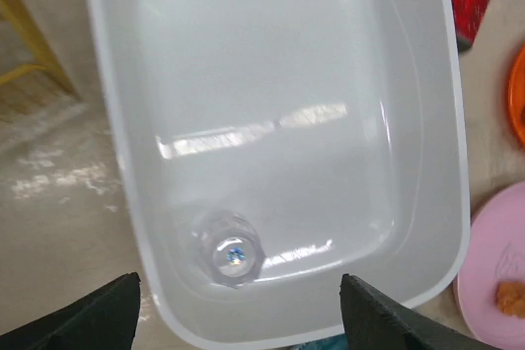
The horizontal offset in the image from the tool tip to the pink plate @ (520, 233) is 31 cm to the right.
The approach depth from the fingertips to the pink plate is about 20 cm.
